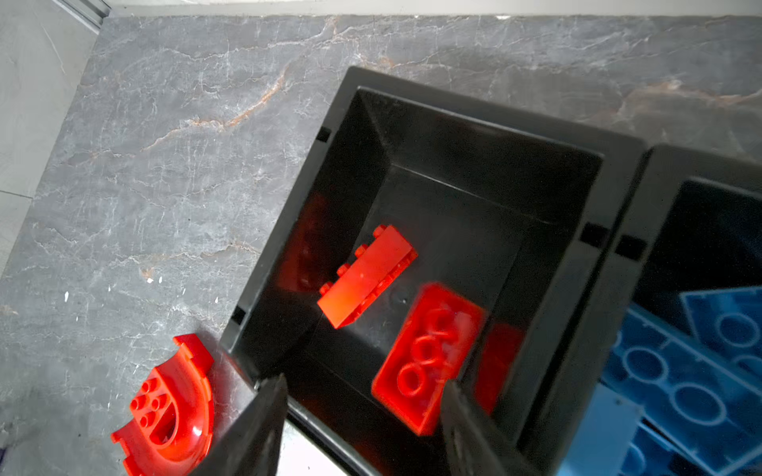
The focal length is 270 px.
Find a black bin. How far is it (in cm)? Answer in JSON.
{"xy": [501, 187], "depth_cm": 14.4}
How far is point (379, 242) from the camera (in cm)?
15.5
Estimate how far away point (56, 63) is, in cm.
40.0
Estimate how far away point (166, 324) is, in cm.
24.2
